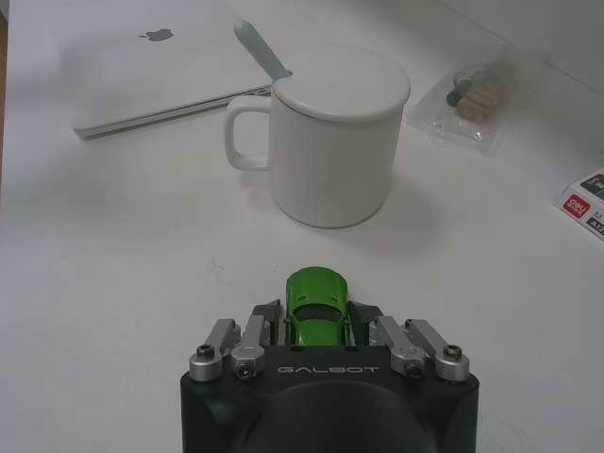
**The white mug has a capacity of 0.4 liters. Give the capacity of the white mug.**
0.4 liters

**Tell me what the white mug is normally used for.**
Holding drinks

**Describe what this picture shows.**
A black robot gripper holds a small green toy car over a white table with a lidded white mug, a closed silver laptop and a small clear plastic bag on it.

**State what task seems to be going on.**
The robot gripper seems to be picking up or placing a small green toy car.

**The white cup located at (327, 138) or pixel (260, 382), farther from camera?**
white cup located at (327, 138)

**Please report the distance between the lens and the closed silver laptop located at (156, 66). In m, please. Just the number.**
0.392

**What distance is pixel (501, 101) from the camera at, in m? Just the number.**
0.364

